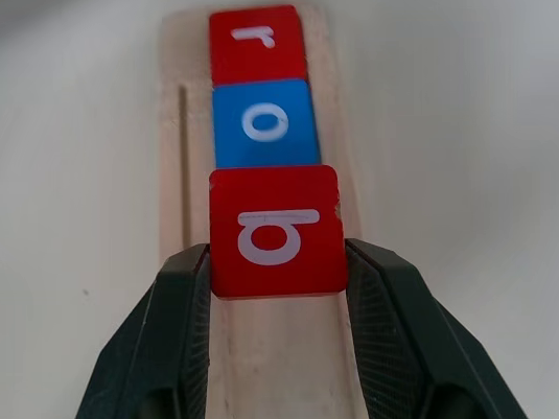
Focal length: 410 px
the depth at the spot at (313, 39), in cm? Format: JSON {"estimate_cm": 15.6}
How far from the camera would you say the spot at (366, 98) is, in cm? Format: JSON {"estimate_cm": 14.5}
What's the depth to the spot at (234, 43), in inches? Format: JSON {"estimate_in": 5.9}
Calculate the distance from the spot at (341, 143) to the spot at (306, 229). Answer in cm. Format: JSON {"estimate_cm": 4.9}
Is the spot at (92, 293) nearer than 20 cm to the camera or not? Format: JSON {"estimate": true}
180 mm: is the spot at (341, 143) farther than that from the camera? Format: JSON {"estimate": false}
